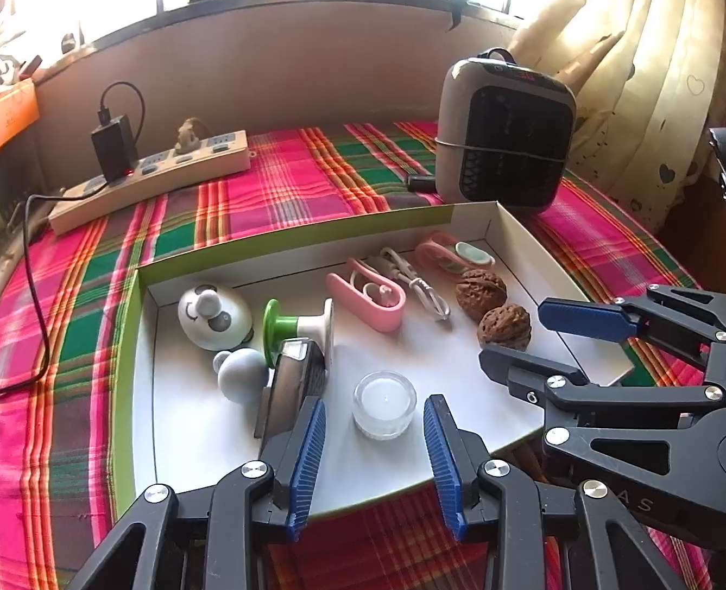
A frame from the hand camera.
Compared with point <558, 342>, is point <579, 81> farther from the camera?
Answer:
yes
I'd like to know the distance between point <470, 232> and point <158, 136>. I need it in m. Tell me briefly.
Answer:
The direct distance between point <470, 232> and point <158, 136> works out to 0.467 m.
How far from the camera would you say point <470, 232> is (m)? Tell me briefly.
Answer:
Seen from the camera, point <470, 232> lies at a depth of 0.229 m.
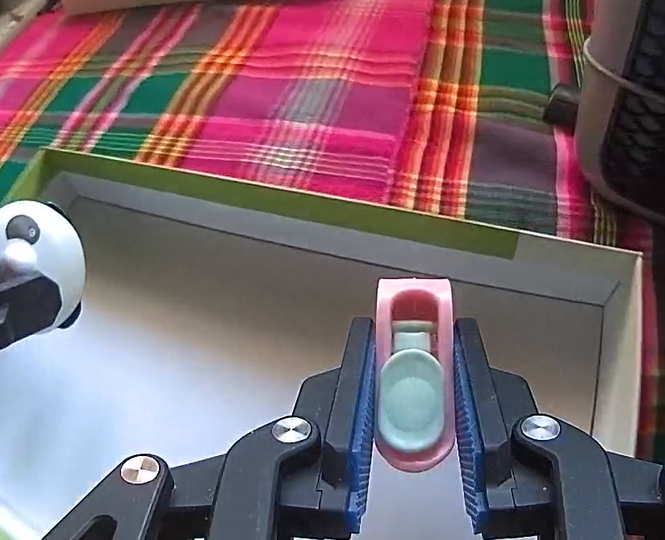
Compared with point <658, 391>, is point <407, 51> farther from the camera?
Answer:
yes
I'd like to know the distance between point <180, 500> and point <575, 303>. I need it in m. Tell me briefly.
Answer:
The direct distance between point <180, 500> and point <575, 303> works out to 0.136 m.
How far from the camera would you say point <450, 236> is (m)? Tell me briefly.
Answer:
Seen from the camera, point <450, 236> lies at a depth of 0.147 m.
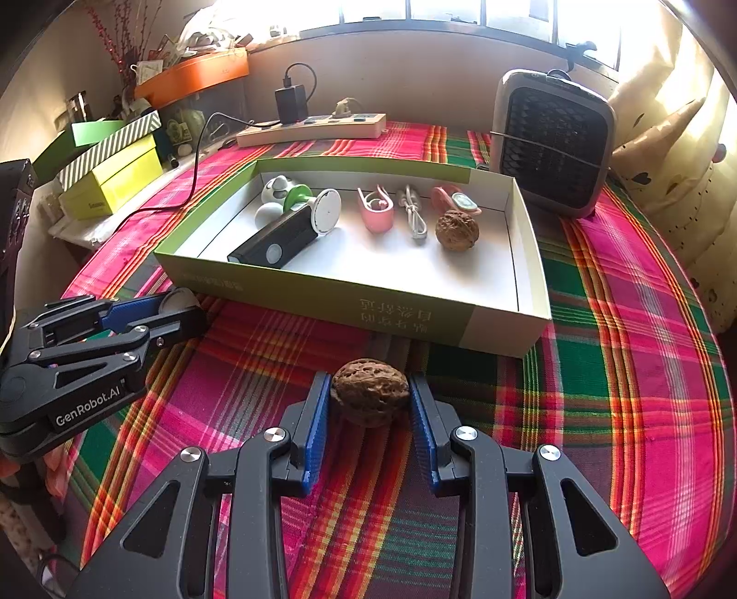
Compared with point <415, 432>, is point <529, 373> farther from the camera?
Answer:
yes
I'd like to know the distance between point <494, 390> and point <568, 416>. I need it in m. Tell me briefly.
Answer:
The direct distance between point <494, 390> and point <568, 416> works out to 0.045 m.
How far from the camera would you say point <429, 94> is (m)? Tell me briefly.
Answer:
Seen from the camera, point <429, 94> lies at a depth of 0.414 m.
